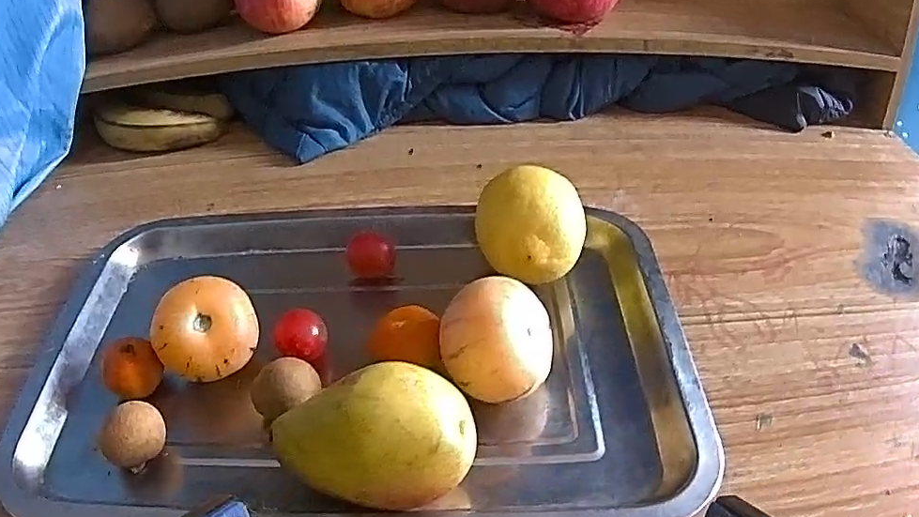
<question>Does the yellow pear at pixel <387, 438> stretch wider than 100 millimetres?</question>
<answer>no</answer>
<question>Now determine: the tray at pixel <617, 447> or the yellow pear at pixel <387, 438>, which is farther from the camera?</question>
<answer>the tray</answer>
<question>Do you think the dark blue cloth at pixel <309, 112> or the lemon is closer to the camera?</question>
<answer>the lemon</answer>
